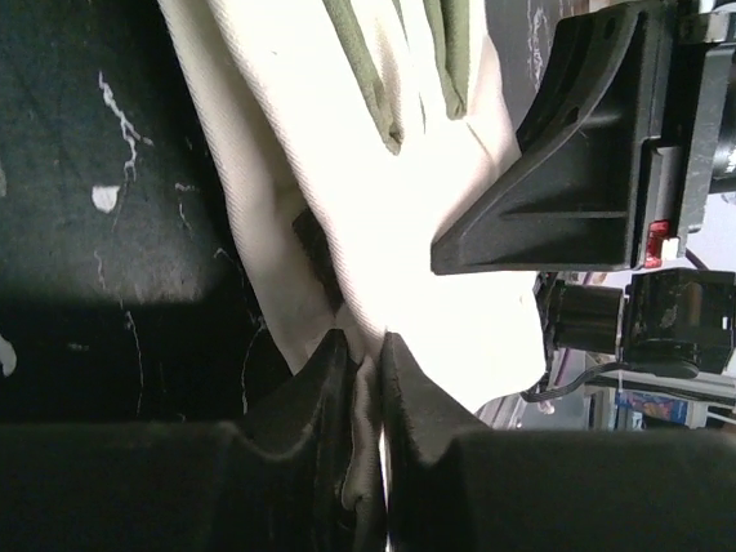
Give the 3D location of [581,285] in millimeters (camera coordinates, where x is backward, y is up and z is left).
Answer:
(-471, -9, -200)

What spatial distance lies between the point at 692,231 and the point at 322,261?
155 mm

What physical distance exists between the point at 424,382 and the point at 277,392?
0.029m

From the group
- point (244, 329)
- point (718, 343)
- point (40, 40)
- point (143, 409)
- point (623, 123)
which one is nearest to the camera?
point (40, 40)

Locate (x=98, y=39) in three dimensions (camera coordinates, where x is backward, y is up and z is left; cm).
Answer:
(-9.6, 4.5, 5.1)

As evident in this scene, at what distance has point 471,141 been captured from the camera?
20.1 centimetres

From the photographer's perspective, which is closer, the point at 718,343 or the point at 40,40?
the point at 40,40

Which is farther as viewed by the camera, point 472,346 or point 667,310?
point 667,310

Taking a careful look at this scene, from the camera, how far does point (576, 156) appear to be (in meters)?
0.203

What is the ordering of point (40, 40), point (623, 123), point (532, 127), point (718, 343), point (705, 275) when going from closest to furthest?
point (40, 40) < point (623, 123) < point (532, 127) < point (718, 343) < point (705, 275)

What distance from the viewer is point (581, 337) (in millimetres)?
457

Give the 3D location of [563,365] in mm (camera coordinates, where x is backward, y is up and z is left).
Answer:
(-517, -92, -201)

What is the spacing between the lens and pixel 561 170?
0.205m

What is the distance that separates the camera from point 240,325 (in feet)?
0.445

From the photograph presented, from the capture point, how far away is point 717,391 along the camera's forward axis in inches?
28.12

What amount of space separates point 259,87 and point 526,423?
1.419 feet

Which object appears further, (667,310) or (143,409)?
(667,310)

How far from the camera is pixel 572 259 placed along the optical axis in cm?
21.3

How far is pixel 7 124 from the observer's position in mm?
84

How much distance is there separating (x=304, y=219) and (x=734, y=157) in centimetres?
17.9

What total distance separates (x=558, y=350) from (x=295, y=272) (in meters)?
0.427

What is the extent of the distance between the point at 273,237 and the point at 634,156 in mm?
145

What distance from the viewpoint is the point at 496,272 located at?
9.38 inches
